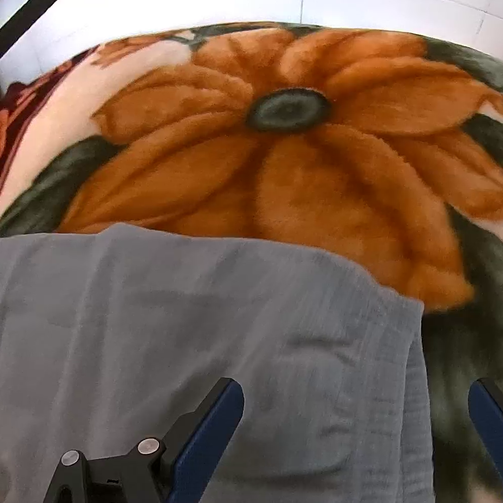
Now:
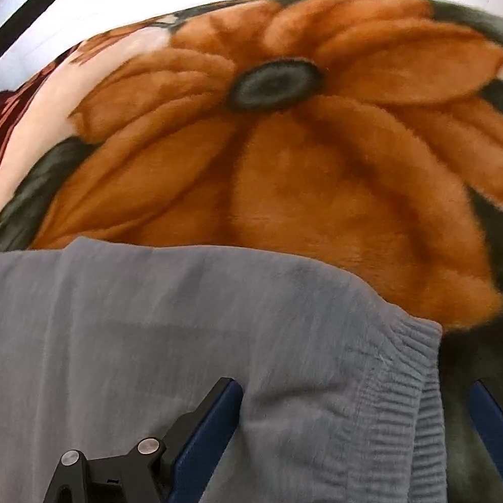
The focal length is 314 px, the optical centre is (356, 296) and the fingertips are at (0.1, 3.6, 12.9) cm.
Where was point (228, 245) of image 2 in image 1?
[257, 238]
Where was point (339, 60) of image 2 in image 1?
[345, 93]
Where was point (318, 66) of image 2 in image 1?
[327, 97]
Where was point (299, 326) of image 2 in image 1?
[319, 296]
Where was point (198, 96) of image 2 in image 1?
[220, 113]
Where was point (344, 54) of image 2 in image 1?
[349, 87]
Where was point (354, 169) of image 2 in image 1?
[355, 187]
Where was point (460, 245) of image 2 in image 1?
[439, 249]
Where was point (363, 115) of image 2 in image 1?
[364, 143]
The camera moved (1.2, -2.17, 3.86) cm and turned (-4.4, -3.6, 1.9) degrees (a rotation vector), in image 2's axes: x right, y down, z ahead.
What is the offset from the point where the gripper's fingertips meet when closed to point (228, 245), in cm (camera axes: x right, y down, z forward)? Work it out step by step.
In image 1: (257, 238)
Lens distortion: small
With the camera's turn undone = (257, 238) rotated by (4.4, 3.6, -1.9) degrees = (275, 217)
Parallax in x = 275 - 228 = 47 px
Pixels from centre = 275 - 356 = -81 px
Depth = (focal length * move right - pixels from centre * move ahead) / parallax = (314 * 1.2 - (-81) * 3.86) / 47 = (376.8 - (-312.66)) / 47 = 689.46 / 47 = 14.7 cm
Right of the camera ~ -6.4 cm
Down from the camera ~ -2.5 cm
Offset = (right, down, depth) - fingertips = (-6.4, -2.5, 14.7) - (0.1, 3.6, 12.9) = (-6.5, -6.1, 1.8) cm
Between the fingers? no
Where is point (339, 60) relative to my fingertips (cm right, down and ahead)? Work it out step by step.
In image 1: (345, 93)
Lens distortion: significant, but it mostly cancels in the depth
With the camera's turn undone = (345, 93) rotated by (4.4, 3.6, -1.9) degrees = (357, 57)
Parallax in x = 357 - 339 = 18 px
Pixels from centre = 357 - 356 = 1 px
Depth = (focal length * move right - pixels from centre * move ahead) / parallax = (314 * 1.2 - 1 * 3.86) / 18 = (376.8 - 3.86) / 18 = 372.94 / 18 = 20.7 cm
Right of the camera ~ -1.4 cm
Down from the camera ~ -19.7 cm
Offset = (right, down, depth) - fingertips = (-1.4, -19.7, 20.7) - (0.1, 3.6, 12.9) = (-1.5, -23.3, 7.8) cm
Between the fingers? no
